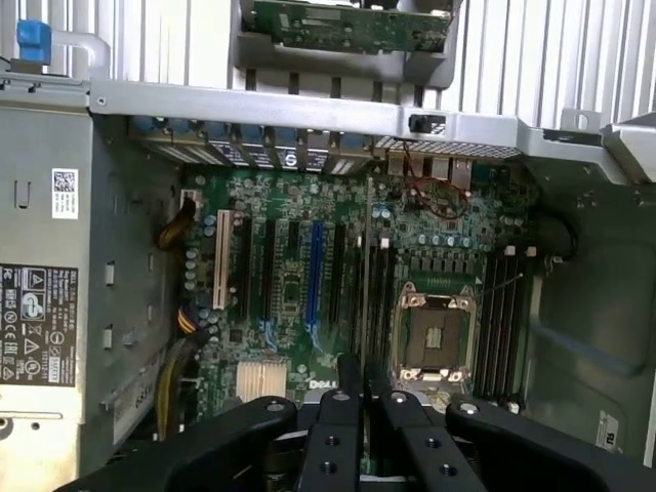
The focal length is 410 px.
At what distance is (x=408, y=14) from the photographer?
29.4cm

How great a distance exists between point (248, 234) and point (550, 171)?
242mm

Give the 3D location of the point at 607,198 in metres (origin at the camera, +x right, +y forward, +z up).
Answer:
(0.205, 0.292, 0.038)

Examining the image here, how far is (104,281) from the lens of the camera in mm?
231

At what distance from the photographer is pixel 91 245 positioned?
0.704 feet

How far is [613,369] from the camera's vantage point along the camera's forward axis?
0.925 feet

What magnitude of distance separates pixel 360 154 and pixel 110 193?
150 mm

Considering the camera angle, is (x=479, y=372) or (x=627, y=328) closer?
(x=627, y=328)

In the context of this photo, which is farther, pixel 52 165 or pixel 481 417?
pixel 52 165

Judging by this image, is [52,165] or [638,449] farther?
[638,449]

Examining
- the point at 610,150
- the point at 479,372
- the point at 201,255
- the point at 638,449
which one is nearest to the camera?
the point at 610,150

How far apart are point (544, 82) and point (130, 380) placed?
44.5 centimetres

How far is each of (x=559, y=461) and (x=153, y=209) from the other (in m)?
0.291

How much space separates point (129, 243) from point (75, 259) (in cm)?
5.3

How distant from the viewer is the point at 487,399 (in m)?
0.388

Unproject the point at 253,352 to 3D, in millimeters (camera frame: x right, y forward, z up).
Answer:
(-67, 370, -93)

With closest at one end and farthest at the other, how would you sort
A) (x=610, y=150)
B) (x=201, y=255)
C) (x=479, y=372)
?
(x=610, y=150), (x=201, y=255), (x=479, y=372)

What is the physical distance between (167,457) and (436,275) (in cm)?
32.4

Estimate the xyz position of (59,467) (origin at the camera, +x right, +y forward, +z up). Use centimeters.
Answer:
(-14.7, 22.0, -12.0)

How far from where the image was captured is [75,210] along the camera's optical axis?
209 mm

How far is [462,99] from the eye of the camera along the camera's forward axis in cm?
38.5

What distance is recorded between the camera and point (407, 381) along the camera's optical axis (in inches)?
14.96

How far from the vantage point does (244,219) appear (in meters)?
0.355
